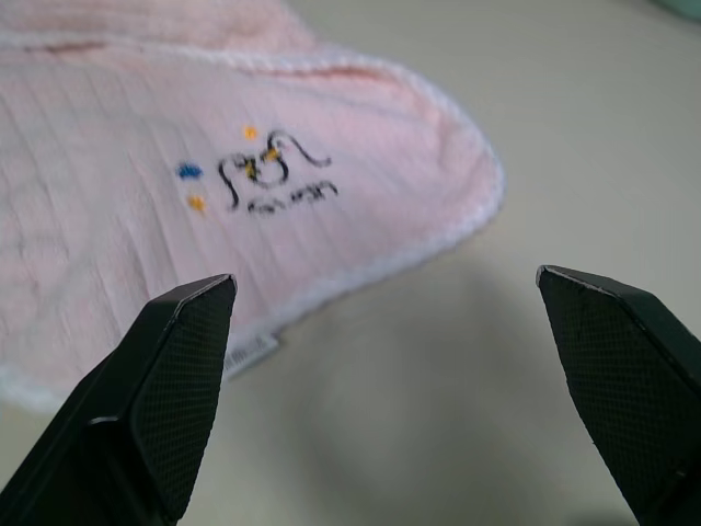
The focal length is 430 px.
[request] Of the surface at [138, 327] and the surface at [32, 53], which one is farther from the camera?
[reply] surface at [32, 53]
[request] What's the camera depth reading for the surface at [420, 132]? In cm, please.
[reply] 23.2
[request] Depth to the surface at [341, 467], please. In cm, please.
[reply] 12.5
[request] How far is the surface at [254, 370] from me, looking through this camera? In cm, please.
[reply] 14.4
[request] Depth estimate for the surface at [55, 36], please. In cm, please.
[reply] 23.5
[request] What is the distance between the camera and the surface at [188, 76]? In cm, please.
[reply] 23.6
[request] Compute the norm of the vector from the surface at [32, 53] to the surface at [341, 467]. In cm, please.
[reply] 25.7
